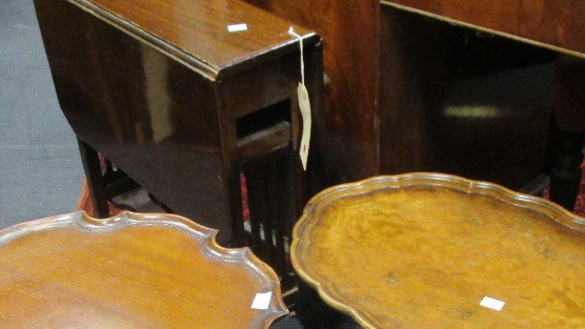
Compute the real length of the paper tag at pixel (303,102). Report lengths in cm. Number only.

20

